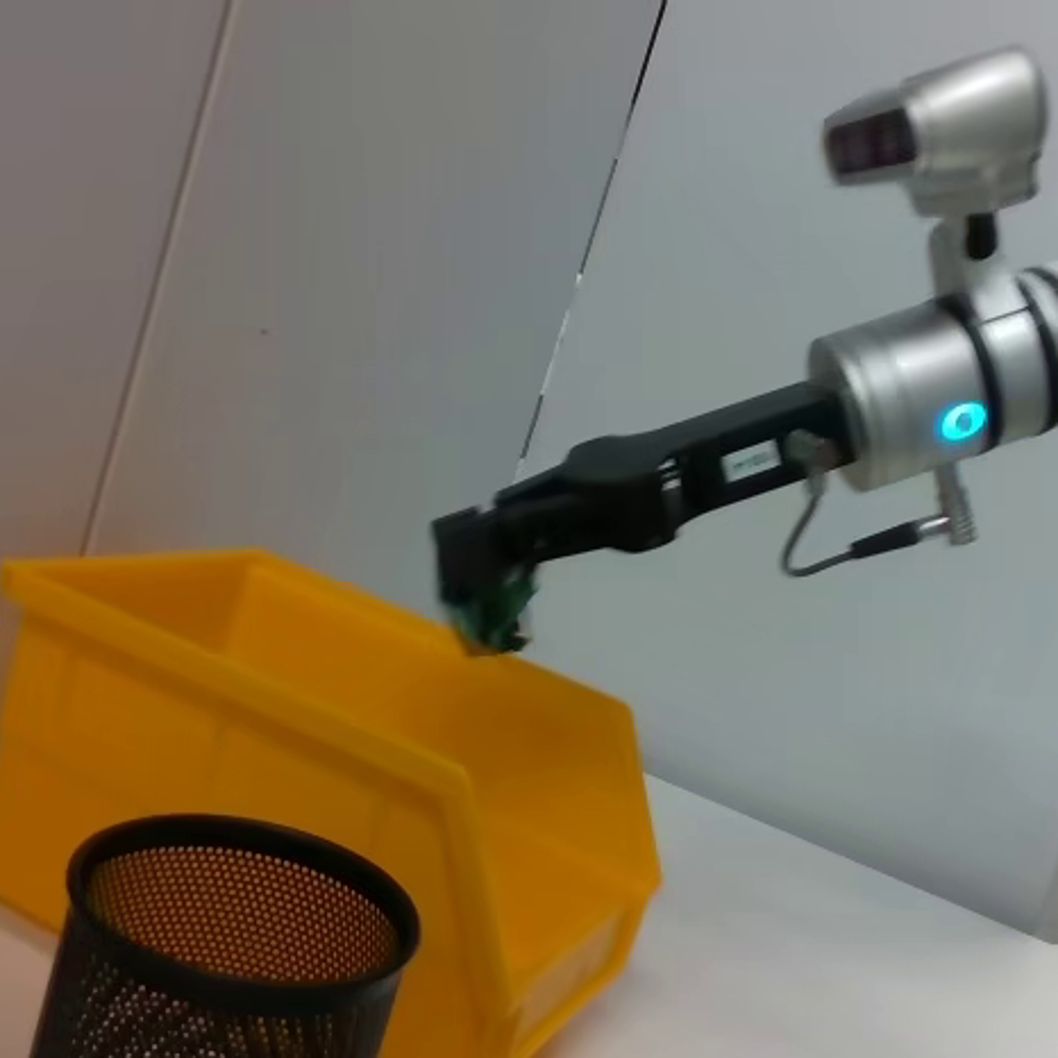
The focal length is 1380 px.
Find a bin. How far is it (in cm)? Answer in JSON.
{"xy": [205, 682], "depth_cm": 43.9}
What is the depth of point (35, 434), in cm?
48.7
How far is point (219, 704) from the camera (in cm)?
44.0
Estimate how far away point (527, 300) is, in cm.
82.1
